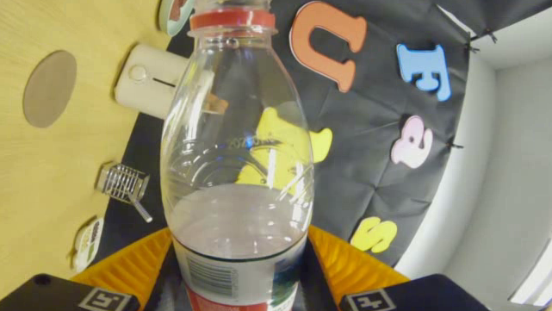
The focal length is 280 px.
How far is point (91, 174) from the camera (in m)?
0.474
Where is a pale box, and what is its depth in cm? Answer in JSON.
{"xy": [145, 79], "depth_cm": 44.2}
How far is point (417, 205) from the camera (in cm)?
113.0
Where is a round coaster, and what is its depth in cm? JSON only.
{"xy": [49, 88], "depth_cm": 24.4}
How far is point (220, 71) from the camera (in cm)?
9.4
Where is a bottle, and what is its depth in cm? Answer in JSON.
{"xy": [236, 158], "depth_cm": 9.1}
